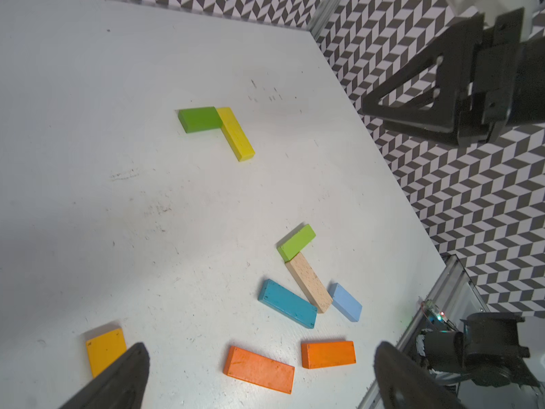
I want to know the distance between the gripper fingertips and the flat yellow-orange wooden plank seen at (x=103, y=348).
19.3 centimetres.
